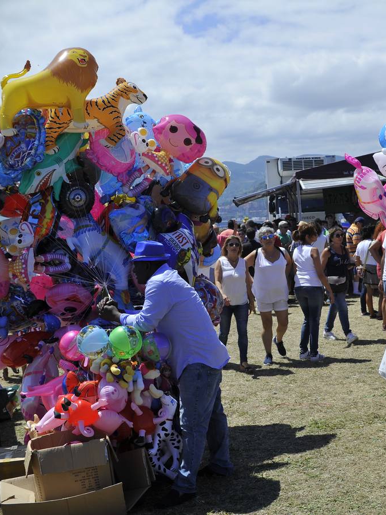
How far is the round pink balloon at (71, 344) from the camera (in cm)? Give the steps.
Edges: (71, 326), (73, 361)
Physical span: about 27.8 cm
Span in pixels = sqrt((73 - 71)^2 + (361 - 326)^2) = 35 px
Focal length: about 610 px
Distance from the camera = focal length * physical span / span in pixels = 610 * 27.8 / 35 = 484.5 cm
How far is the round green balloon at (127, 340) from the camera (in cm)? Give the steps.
Edges: (123, 325), (123, 360)
Physical span: about 24.8 cm
Span in pixels = 360 - 325 = 35 px
Distance from the camera = focal length * physical span / span in pixels = 610 * 24.8 / 35 = 432.2 cm
